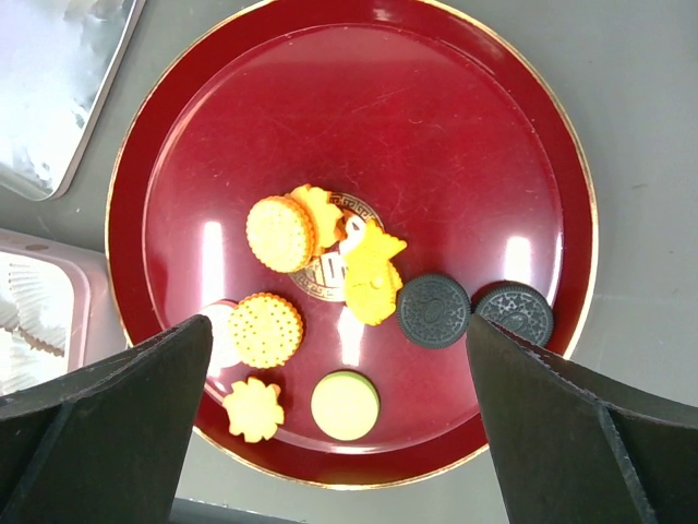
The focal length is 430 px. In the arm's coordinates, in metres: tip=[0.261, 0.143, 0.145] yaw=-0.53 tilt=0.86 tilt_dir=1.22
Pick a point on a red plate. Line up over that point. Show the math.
Red plate: pixel (394, 104)
Where the gripper would land: (377, 294)
Error right in the image ≈ 0.008 m
Error up in the image ≈ 0.116 m
Image right, in the arm's axes = (cos(yaw), sin(yaw)) = (cos(-0.53), sin(-0.53)) = (0.863, -0.506)
Image up, in the arm's axes = (-sin(yaw), cos(yaw)) = (0.506, 0.863)
Move = error right · image right + error up · image up = 0.008 · (0.863, -0.506) + 0.116 · (0.506, 0.863) = (0.066, 0.096) m
Target = tip + move = (0.261, 0.143) + (0.066, 0.096) = (0.327, 0.239) m
Distance to move = √(0.066² + 0.096²) = 0.116 m
Lined up before moving (within 0.02 m)? 0.116 ≥ 0.02, so no
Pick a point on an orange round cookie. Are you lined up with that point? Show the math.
Orange round cookie: pixel (279, 226)
Where the gripper would land: (377, 294)
Error right in the image ≈ -0.058 m
Error up in the image ≈ 0.040 m
Image right, in the arm's axes = (cos(yaw), sin(yaw)) = (cos(-0.53), sin(-0.53)) = (0.863, -0.506)
Image up, in the arm's axes = (-sin(yaw), cos(yaw)) = (0.506, 0.863)
Move = error right · image right + error up · image up = -0.058 · (0.863, -0.506) + 0.040 · (0.506, 0.863) = (-0.030, 0.064) m
Target = tip + move = (0.261, 0.143) + (-0.030, 0.064) = (0.231, 0.207) m
Distance to move = √((-0.030)² + 0.064²) = 0.071 m
Lined up (within 0.02 m)? 0.071 ≥ 0.02, so no
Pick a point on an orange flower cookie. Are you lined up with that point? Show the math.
Orange flower cookie: pixel (255, 414)
Where the gripper would land: (377, 294)
Error right in the image ≈ -0.080 m
Error up in the image ≈ -0.083 m
Image right, in the arm's axes = (cos(yaw), sin(yaw)) = (cos(-0.53), sin(-0.53)) = (0.863, -0.506)
Image up, in the arm's axes = (-sin(yaw), cos(yaw)) = (0.506, 0.863)
Move = error right · image right + error up · image up = -0.080 · (0.863, -0.506) + (-0.083) · (0.506, 0.863) = (-0.111, -0.031) m
Target = tip + move = (0.261, 0.143) + (-0.111, -0.031) = (0.150, 0.112) m
Distance to move = √((-0.111)² + (-0.031)²) = 0.115 m
Lined up (within 0.02 m)? 0.115 ≥ 0.02, so no
